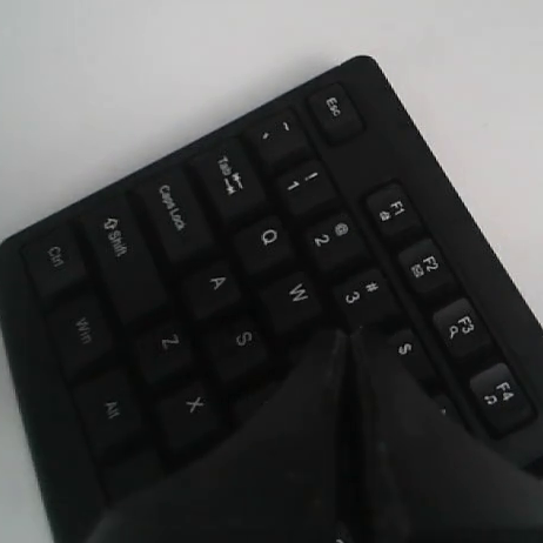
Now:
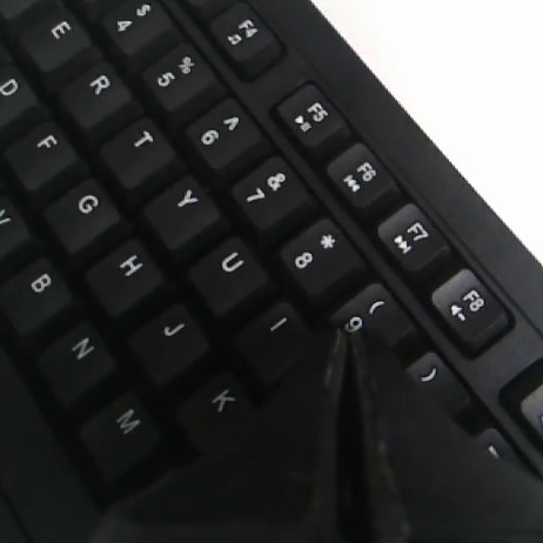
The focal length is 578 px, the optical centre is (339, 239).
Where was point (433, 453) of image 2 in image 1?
on the gripper
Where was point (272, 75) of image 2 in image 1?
[522, 439]
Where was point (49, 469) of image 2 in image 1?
out of view
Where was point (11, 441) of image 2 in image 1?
out of view
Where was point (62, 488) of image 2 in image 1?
out of view
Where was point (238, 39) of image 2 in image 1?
[494, 399]
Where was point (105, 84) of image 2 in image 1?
hidden
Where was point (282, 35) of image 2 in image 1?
[535, 398]
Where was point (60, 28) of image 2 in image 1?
hidden
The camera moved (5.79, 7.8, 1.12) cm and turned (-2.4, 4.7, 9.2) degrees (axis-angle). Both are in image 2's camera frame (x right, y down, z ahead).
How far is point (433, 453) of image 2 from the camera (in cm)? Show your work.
Match in image 1: it moves with the camera, so can't triangulate
Estimated depth ≈ 7.0 cm
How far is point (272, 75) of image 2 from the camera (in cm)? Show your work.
Match in image 1: (522, 439)
Lens distortion: small
Without the rotation = (522, 439) rotated by (2.4, -4.7, -9.2) degrees = (496, 381)
Shift in y = 381 - 75 = 306 px
Pixels from centre = 381 - 239 = 142 px
Depth = (focal length * move down - pixels from centre * move ahead) / shift = (578 * 7.8 - 142 * 1.12) / 306 = (4508.4 - 159.04) / 306 = 4349.36 / 306 = 14.2 cm
